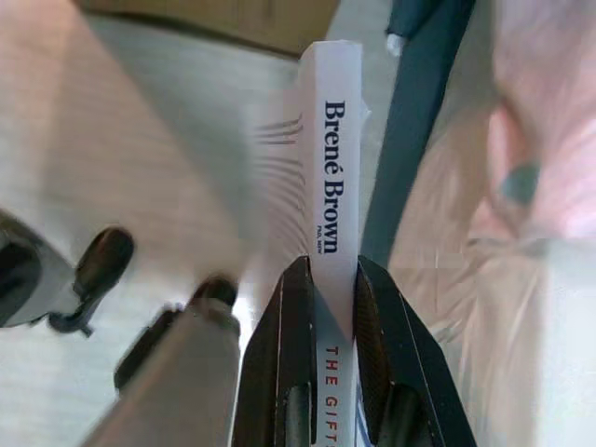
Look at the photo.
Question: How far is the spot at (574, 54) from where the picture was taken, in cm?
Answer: Somewhere near 28.6 cm.

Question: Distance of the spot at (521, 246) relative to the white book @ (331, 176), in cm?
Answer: Around 30.3 cm.

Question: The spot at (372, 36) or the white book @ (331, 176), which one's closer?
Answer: The white book @ (331, 176) is closest.

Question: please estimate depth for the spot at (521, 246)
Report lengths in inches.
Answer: Roughly 12.8 in from the viewpoint.

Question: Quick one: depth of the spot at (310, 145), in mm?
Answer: I'd estimate 90 mm.

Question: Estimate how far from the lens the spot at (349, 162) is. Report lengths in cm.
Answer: Roughly 8.9 cm from the viewpoint.

